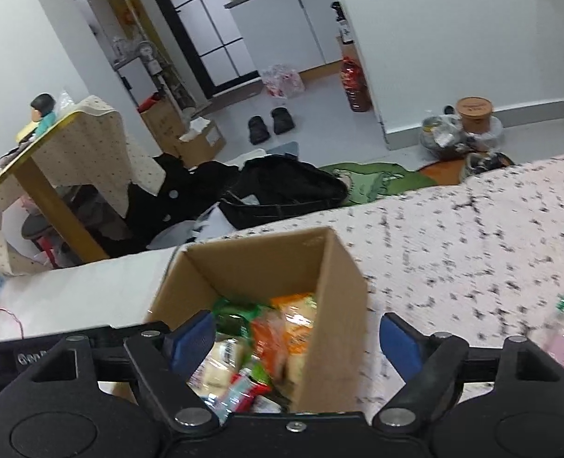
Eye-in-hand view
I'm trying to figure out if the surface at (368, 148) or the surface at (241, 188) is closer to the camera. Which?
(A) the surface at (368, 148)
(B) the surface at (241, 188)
B

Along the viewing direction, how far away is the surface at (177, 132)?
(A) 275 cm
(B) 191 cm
B

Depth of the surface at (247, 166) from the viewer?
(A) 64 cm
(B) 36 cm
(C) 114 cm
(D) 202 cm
C

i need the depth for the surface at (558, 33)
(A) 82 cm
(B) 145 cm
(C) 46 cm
A

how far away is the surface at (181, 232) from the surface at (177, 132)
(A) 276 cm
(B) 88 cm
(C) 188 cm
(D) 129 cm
B

